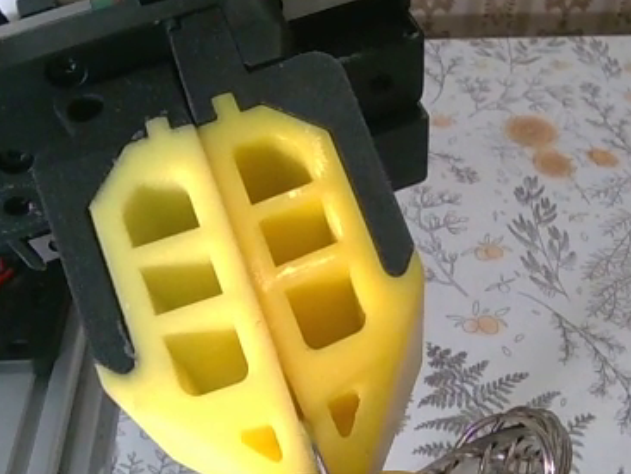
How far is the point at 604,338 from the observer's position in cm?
36.0

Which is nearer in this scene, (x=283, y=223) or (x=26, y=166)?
(x=283, y=223)

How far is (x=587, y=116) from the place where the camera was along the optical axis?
515mm

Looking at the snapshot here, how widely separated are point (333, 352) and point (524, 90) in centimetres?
49.3

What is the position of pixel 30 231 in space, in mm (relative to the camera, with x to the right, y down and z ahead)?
(-61, -1, 147)

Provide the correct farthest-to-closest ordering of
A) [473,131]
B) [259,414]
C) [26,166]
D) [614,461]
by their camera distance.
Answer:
1. [473,131]
2. [614,461]
3. [26,166]
4. [259,414]

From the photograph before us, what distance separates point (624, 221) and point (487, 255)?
100mm

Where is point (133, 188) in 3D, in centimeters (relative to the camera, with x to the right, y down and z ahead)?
(-2.8, -0.7, 10.5)

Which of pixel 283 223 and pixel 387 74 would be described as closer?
pixel 283 223

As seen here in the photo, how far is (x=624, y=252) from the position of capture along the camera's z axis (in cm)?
40.7

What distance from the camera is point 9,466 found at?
1.029 ft

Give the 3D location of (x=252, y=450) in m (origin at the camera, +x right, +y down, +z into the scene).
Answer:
(-0.009, 0.030, 0.095)

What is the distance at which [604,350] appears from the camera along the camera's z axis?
0.354 metres

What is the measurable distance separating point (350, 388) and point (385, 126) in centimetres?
7.6

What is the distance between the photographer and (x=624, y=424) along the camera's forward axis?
1.057 feet

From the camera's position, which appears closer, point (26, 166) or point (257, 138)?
point (257, 138)

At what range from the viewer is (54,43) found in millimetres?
114

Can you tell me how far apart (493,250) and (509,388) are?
0.100m

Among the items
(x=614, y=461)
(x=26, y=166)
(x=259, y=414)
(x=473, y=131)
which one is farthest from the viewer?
(x=473, y=131)

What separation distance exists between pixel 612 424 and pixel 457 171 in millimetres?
205

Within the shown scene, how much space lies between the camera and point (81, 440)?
32.7 cm

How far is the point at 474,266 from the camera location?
401 millimetres
